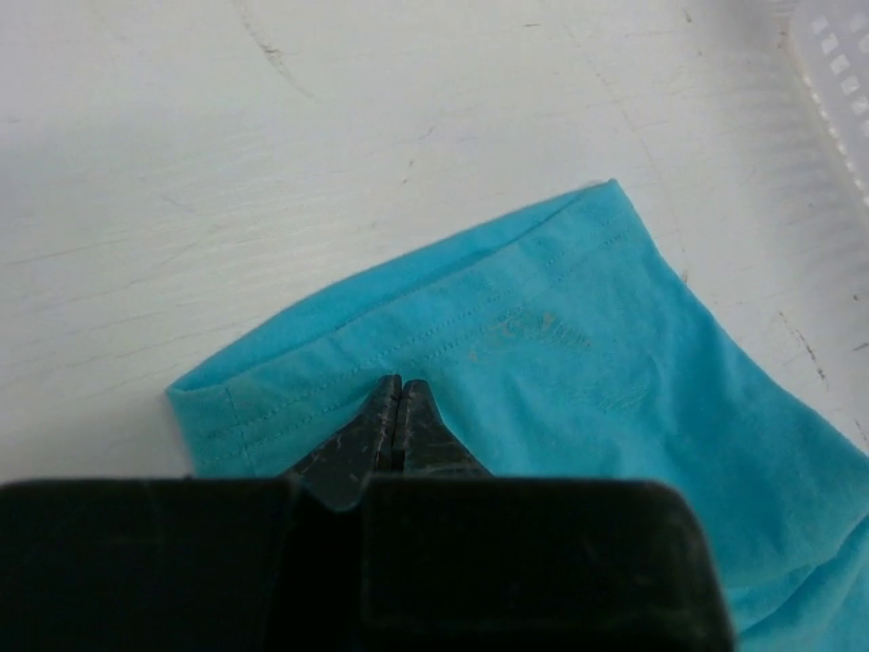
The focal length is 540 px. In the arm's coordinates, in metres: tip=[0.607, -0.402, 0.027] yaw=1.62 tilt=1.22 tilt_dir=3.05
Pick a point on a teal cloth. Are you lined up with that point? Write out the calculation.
Teal cloth: pixel (572, 360)
Where the gripper would land if lowered vertically: (399, 394)
Offset right in the image ≈ 0.056 m
Offset up in the image ≈ 0.013 m
Image right, in the arm's axes = (cos(yaw), sin(yaw)) = (cos(1.62), sin(1.62)) = (-0.049, 0.999)
Image up, in the arm's axes = (-sin(yaw), cos(yaw)) = (-0.999, -0.049)
Move = offset right · image right + offset up · image up = 0.056 · (-0.049, 0.999) + 0.013 · (-0.999, -0.049) = (-0.016, 0.055) m
New position = tip + move = (0.607, -0.402) + (-0.016, 0.055) = (0.591, -0.347) m
Length of the move = √((-0.016)² + 0.055²) = 0.057 m
Lined up (within 0.02 m)? 0.057 ≥ 0.02, so no
